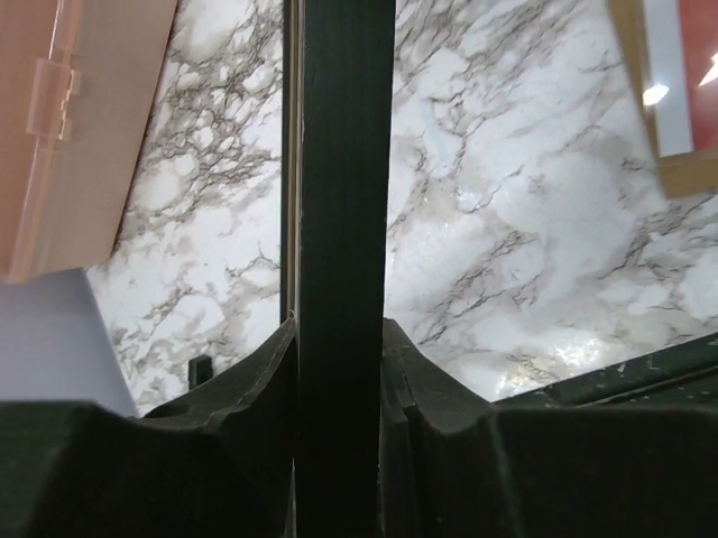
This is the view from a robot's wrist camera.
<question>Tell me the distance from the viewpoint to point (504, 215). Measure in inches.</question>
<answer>13.4 inches</answer>
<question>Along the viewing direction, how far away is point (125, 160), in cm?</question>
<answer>51.1 centimetres</answer>
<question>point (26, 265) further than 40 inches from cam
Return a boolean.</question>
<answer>False</answer>
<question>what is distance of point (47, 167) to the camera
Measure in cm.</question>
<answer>43.1 centimetres</answer>
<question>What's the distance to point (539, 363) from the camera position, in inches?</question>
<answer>13.3 inches</answer>
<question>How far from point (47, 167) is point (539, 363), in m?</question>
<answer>0.491 metres</answer>
